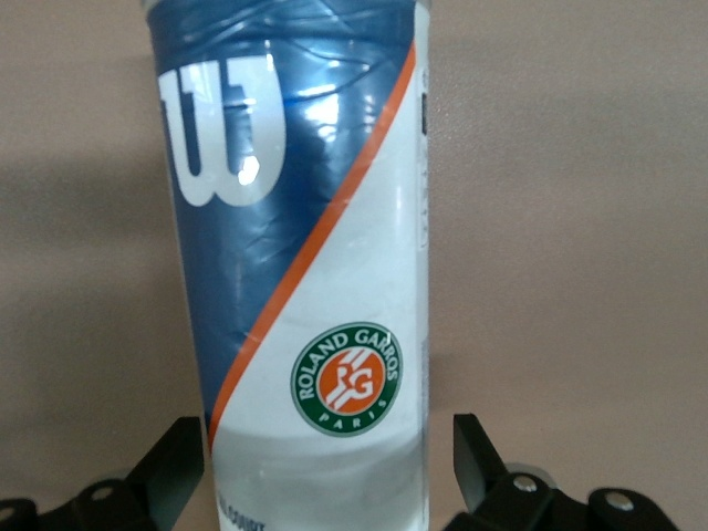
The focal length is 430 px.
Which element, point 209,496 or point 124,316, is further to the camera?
point 209,496

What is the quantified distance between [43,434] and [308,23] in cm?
18.2

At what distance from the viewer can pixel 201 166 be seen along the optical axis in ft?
0.306

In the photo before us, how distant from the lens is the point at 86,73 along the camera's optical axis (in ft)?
0.464

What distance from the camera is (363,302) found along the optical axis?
10.2 centimetres

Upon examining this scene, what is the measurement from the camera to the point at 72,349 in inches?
6.36

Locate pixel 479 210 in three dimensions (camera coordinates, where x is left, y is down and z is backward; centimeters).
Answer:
(-5.0, -2.3, -17.4)

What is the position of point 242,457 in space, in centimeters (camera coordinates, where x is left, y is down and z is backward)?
(2.9, 4.9, -11.0)

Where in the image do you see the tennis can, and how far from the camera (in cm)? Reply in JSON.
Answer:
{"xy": [309, 277], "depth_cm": 9.7}

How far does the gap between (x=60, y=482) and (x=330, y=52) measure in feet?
0.641

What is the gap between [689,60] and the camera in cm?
17.3

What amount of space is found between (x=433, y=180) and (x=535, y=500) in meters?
0.113

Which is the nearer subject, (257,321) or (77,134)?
(257,321)

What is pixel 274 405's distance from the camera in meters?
0.104

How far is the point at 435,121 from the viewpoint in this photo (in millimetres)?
163

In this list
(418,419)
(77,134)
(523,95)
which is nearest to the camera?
(418,419)

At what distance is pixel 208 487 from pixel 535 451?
0.504ft

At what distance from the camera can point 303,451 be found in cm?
10.7
